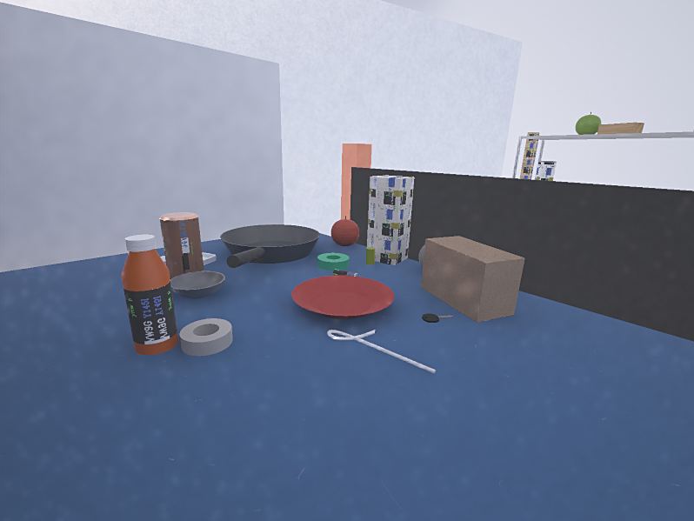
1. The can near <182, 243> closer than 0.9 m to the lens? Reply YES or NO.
YES
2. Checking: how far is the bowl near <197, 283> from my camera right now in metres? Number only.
0.623
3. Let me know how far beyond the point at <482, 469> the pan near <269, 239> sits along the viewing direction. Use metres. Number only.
0.665
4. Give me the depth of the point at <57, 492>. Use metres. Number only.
0.251
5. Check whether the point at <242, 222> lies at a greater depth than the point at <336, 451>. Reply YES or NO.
YES
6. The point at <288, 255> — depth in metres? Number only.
0.768
